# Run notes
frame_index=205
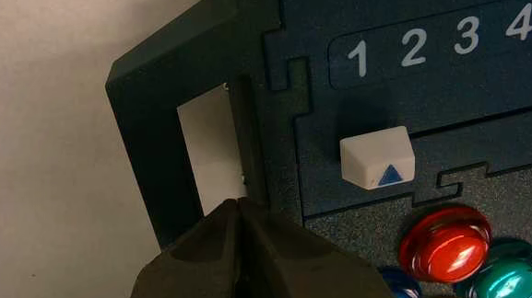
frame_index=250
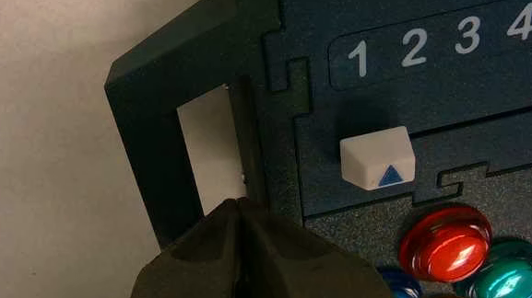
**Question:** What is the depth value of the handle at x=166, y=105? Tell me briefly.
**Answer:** It's about 4.2 inches away.

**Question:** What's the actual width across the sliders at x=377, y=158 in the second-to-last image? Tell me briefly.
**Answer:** My estimate is 0.8 inches.

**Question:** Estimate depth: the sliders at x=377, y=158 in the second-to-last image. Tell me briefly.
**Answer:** Depth: 4.2 inches.

